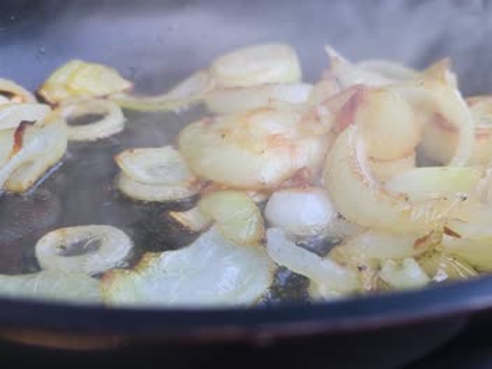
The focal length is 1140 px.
Relative to the camera, the white onion slice located at 193,277 sits at a depth of 311 mm.
Physically, the white onion slice located at 193,277 is about 47 mm in length.
